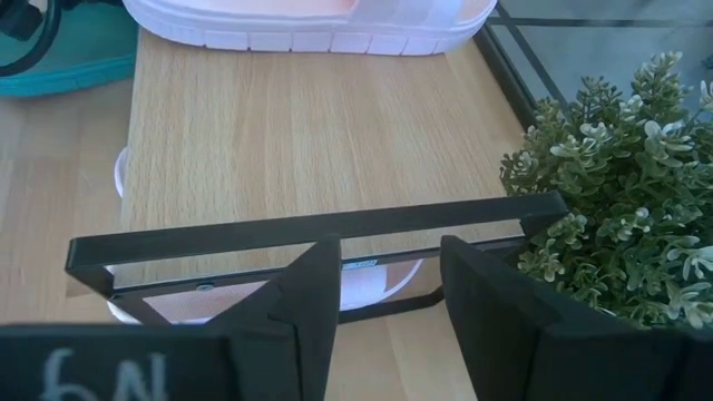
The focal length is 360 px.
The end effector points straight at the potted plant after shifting 140 mm right and 10 mm up.
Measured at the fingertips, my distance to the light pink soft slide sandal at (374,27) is 173 mm.
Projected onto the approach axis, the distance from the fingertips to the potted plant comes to 107 mm.
